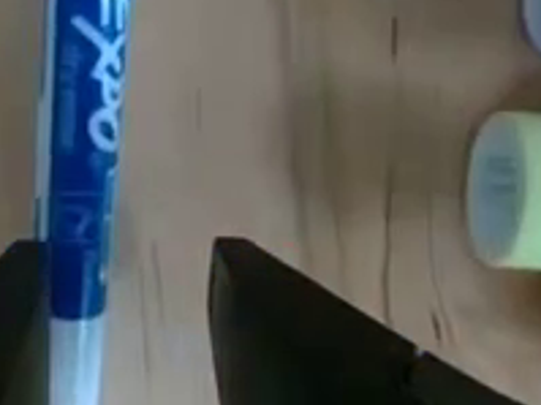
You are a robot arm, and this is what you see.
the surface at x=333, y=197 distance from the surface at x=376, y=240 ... 0.3 in
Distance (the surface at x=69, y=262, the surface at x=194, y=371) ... 1.0 in
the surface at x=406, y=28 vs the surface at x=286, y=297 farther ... the surface at x=406, y=28
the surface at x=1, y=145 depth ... 4.5 in
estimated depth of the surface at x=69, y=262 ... 4.3 in
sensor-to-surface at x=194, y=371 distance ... 4.9 in
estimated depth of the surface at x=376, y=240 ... 4.8 in
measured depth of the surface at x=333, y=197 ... 4.7 in
